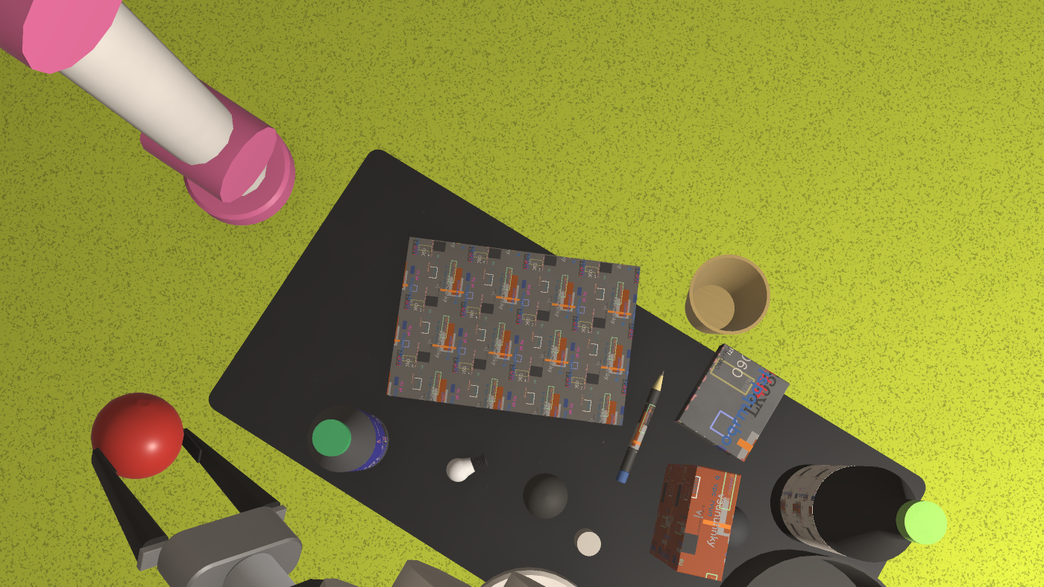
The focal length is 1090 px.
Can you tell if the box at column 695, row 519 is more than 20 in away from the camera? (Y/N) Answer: Y
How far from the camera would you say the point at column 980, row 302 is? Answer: 43.2 in
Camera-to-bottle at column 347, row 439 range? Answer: 35.2 in
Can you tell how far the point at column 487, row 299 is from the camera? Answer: 42.3 in
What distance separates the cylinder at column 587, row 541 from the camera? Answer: 39.7 in
